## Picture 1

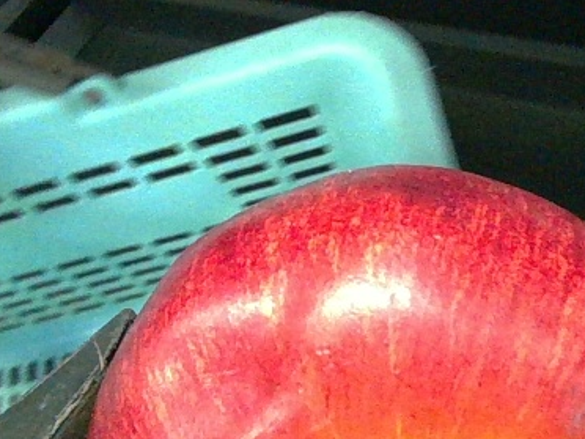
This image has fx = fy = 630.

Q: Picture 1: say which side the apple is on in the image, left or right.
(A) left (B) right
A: (B) right
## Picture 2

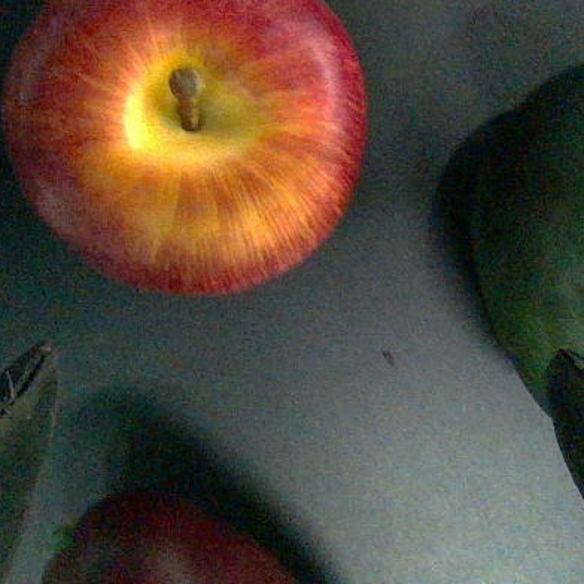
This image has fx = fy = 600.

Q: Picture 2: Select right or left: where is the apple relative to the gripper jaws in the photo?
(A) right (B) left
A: (B) left
